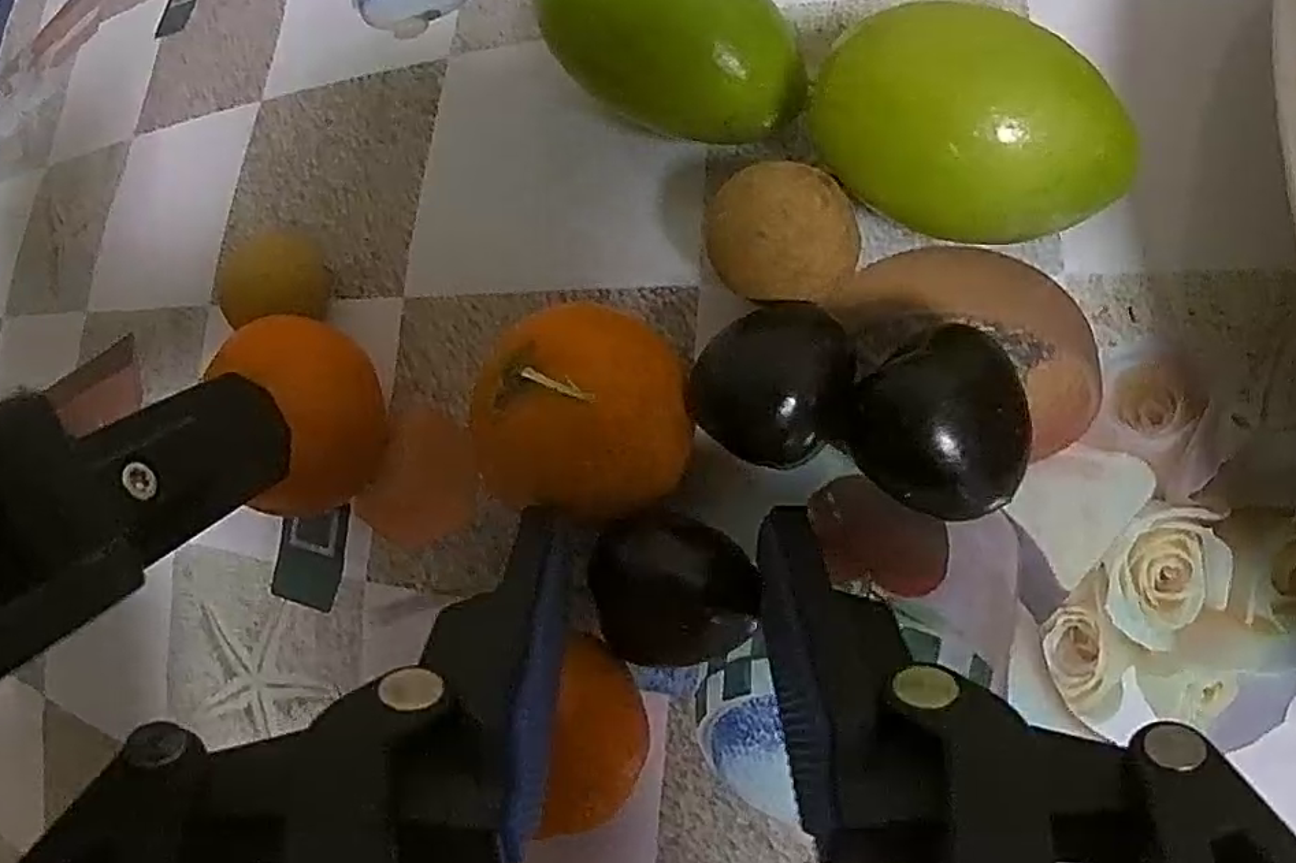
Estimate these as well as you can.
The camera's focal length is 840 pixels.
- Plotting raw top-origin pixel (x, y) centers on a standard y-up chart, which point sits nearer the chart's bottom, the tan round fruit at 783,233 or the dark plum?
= the tan round fruit
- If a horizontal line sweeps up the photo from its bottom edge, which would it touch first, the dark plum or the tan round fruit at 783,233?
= the dark plum
